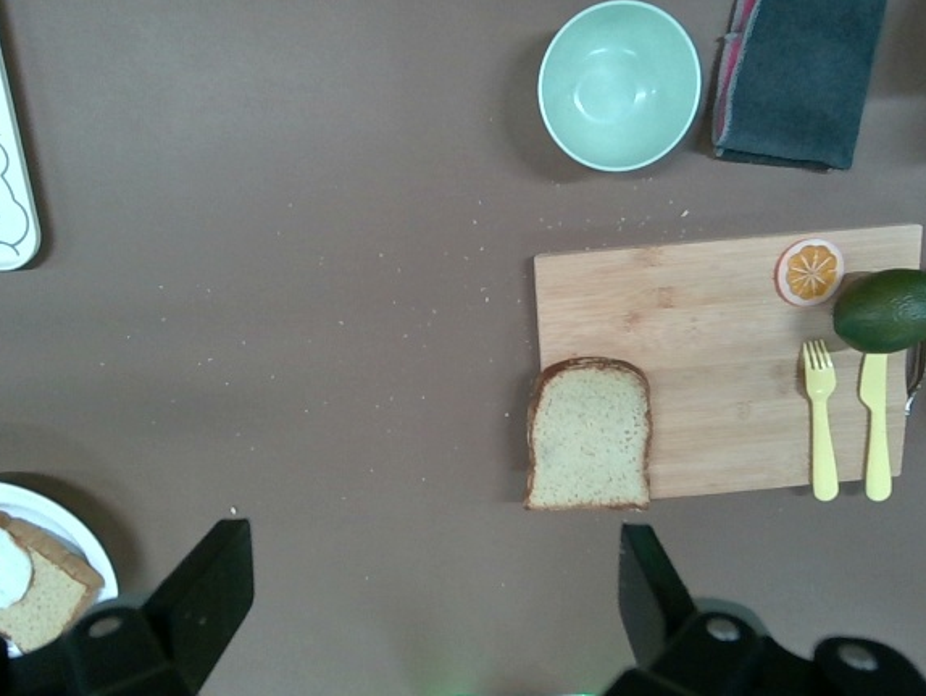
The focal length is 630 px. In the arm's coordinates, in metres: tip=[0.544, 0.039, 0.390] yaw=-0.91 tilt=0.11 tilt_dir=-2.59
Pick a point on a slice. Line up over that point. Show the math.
Slice: pixel (588, 406)
Spot straight below the gripper: (470, 280)
Offset right in the picture ≈ 0.100 m
Offset up in the picture ≈ -0.106 m
Picture right, in the arm's axes = (cos(yaw), sin(yaw)) = (cos(-0.91), sin(-0.91)) = (0.614, -0.790)
Picture up, in the arm's axes = (-sin(yaw), cos(yaw)) = (0.790, 0.614)
Move = offset right × picture right + offset up × picture up = 0.100 × (0.614, -0.790) + (-0.106) × (0.790, 0.614) = (-0.022, -0.144) m
Goal = tip + move = (0.544, 0.039) + (-0.022, -0.144) = (0.522, -0.105) m
Length of the move = √((-0.022)² + (-0.144)²) = 0.146 m
Lined up already (within 0.02 m)? 0.146 ≥ 0.02, so no
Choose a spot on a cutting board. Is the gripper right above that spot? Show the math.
Cutting board: pixel (692, 312)
Spot straight below the gripper: (470, 280)
Offset right in the picture ≈ 0.192 m
Offset up in the picture ≈ -0.028 m
Picture right, in the arm's axes = (cos(yaw), sin(yaw)) = (cos(-0.91), sin(-0.91)) = (0.614, -0.790)
Picture up, in the arm's axes = (-sin(yaw), cos(yaw)) = (0.790, 0.614)
Move = offset right × picture right + offset up × picture up = 0.192 × (0.614, -0.790) + (-0.028) × (0.790, 0.614) = (0.096, -0.169) m
Goal = tip + move = (0.544, 0.039) + (0.096, -0.169) = (0.640, -0.130) m
Length of the move = √(0.096² + (-0.169)²) = 0.194 m
Lined up (within 0.02 m)? 0.194 ≥ 0.02, so no
